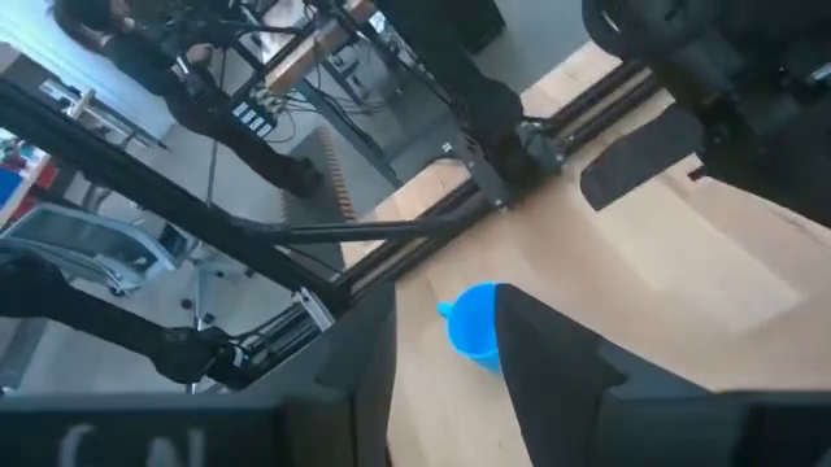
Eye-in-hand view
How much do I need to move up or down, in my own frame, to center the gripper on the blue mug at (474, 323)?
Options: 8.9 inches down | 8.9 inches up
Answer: 8.9 inches down
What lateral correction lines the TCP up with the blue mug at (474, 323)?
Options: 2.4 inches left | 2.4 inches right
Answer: 2.4 inches right
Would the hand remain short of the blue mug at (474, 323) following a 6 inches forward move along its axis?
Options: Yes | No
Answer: Yes
